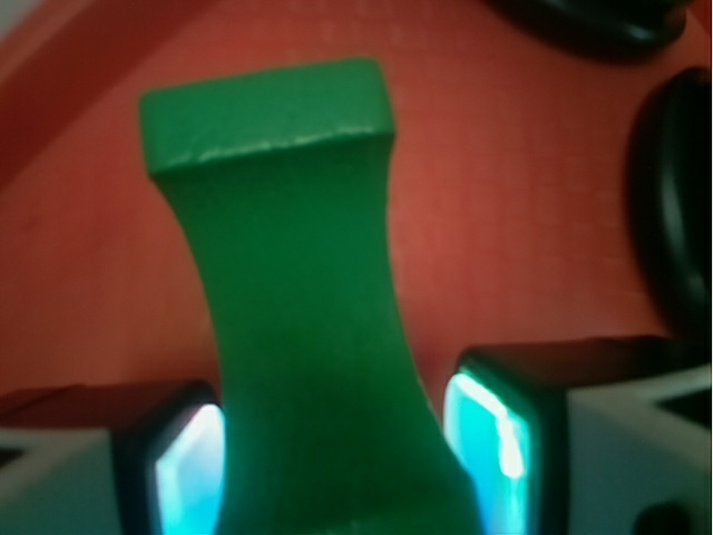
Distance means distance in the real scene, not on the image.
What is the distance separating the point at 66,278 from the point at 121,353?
0.071 feet

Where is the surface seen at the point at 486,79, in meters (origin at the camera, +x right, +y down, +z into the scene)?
(0.040, -0.052, 0.096)

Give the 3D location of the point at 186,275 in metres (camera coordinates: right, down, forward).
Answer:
(-0.035, 0.001, 0.084)

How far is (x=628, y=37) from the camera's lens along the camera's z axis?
0.302ft

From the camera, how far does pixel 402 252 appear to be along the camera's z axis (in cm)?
9.0

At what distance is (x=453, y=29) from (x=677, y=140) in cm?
6.3

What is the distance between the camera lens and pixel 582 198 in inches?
3.78

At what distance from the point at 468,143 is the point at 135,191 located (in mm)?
83

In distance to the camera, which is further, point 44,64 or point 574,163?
point 574,163

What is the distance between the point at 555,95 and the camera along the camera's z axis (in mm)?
98

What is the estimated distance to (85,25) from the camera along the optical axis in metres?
0.074

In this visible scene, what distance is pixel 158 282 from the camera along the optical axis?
83 millimetres

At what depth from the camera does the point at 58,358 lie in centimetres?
7.9

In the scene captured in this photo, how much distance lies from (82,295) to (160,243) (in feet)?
0.070

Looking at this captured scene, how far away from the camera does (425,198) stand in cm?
9.1

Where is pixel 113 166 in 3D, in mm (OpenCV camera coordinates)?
(-53, -25, 84)

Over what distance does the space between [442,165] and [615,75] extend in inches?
2.58

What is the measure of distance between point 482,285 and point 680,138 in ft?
0.192

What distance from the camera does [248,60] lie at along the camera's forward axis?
0.090 m

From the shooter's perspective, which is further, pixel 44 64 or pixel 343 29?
pixel 343 29
